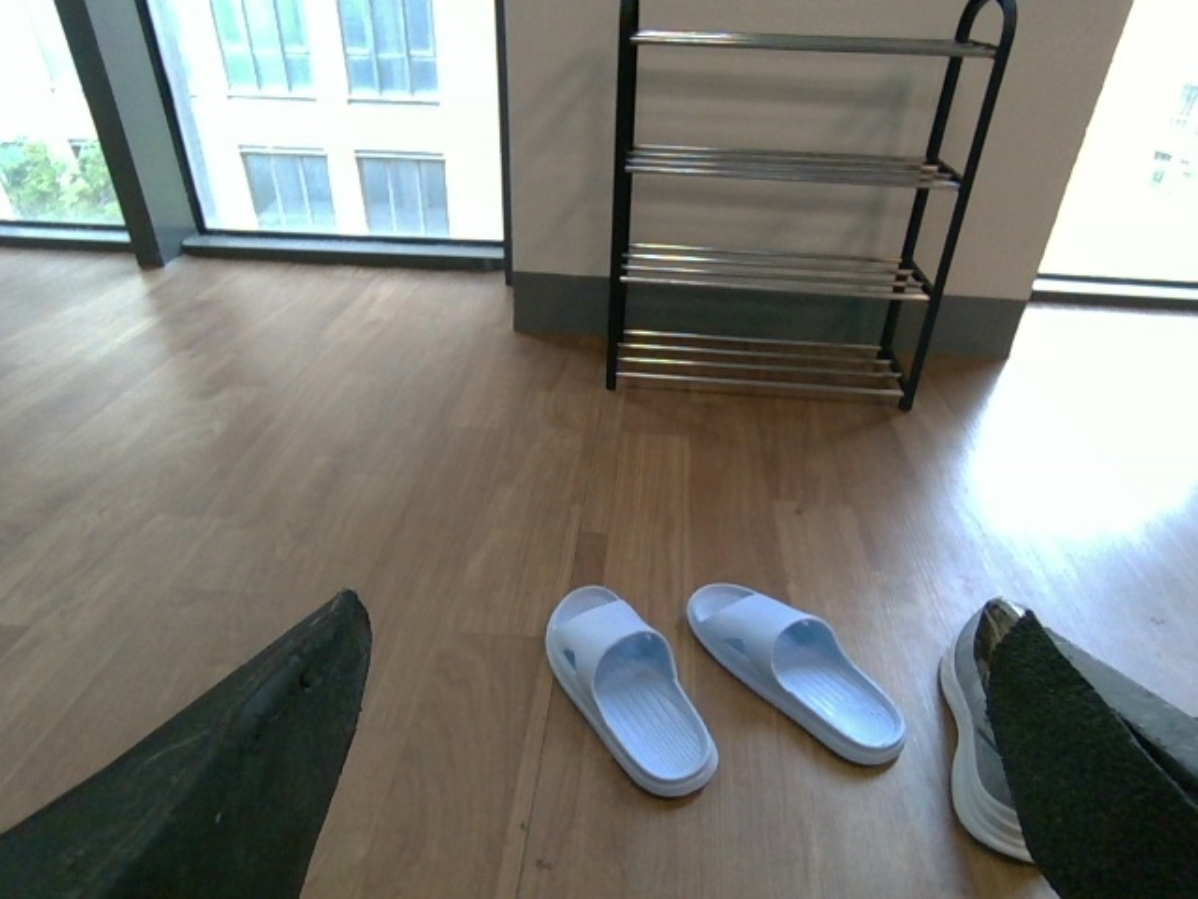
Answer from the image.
Q1. Let's figure out how wide the pale blue moulded slide sandal at (609, 660) is.
A1. approximately 3.9 in

Q2. Between the rack at (642, 356) and the pale blue moulded slide sandal at (609, 660), what's the distance?
A2. approximately 29.1 in

